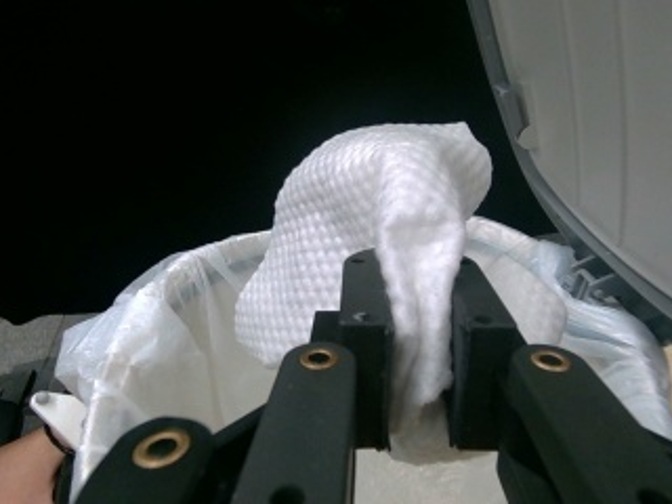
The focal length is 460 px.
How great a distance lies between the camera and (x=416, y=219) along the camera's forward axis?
9.3 centimetres

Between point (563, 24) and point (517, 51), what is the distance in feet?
0.142

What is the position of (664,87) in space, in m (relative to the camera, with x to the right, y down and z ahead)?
(0.093, -0.047, 0.123)

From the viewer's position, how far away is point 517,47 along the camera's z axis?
0.662 feet

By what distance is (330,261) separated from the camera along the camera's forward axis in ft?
0.429

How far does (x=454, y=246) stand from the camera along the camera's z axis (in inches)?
3.67

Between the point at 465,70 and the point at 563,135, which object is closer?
the point at 563,135

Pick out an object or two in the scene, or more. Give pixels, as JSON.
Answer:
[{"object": "crumpled white paper towel", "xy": [379, 221]}]

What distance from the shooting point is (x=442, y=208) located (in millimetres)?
95

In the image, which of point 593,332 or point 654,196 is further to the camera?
point 593,332

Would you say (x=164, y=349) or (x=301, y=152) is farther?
(x=301, y=152)

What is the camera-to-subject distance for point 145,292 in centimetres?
21.4

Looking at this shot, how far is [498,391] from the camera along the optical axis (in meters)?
0.070

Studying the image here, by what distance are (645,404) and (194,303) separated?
0.198 m

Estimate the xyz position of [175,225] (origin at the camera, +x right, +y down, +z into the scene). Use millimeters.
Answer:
(-370, -61, 1075)

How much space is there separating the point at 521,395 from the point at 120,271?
124.3cm

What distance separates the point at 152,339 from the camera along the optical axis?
0.647 feet

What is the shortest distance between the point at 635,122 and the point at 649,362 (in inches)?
3.41
